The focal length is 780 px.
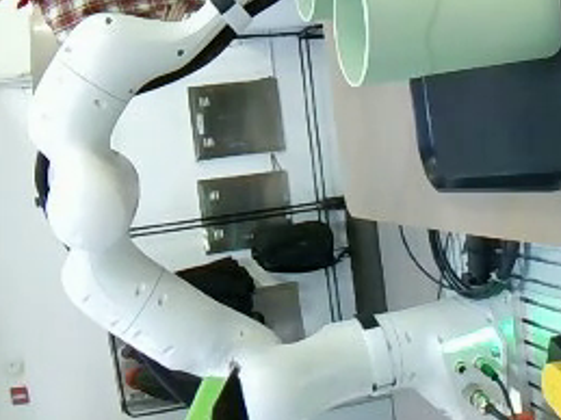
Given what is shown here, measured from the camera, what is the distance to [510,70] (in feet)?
2.10

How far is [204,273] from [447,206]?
3508 mm

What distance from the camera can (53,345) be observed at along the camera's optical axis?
4.41 meters

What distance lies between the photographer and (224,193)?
4.52 m

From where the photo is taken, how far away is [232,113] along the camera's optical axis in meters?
4.55

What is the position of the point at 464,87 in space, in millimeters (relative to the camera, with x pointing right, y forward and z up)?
(175, 733, 118)

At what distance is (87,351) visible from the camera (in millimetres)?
4451

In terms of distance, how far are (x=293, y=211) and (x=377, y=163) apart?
3.56 meters

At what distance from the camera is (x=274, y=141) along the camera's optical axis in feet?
15.08

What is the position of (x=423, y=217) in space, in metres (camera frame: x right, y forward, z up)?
(0.166, 0.905, -0.009)

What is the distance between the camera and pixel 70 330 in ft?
14.51

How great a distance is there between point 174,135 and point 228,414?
442.1cm

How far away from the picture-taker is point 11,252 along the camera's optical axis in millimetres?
4330

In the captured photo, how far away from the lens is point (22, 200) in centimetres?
432.3

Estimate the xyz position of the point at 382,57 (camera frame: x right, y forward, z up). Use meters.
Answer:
(0.066, 0.510, 0.101)

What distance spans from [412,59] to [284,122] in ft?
13.49

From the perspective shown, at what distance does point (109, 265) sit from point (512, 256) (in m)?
0.52

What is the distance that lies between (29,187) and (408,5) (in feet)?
13.52
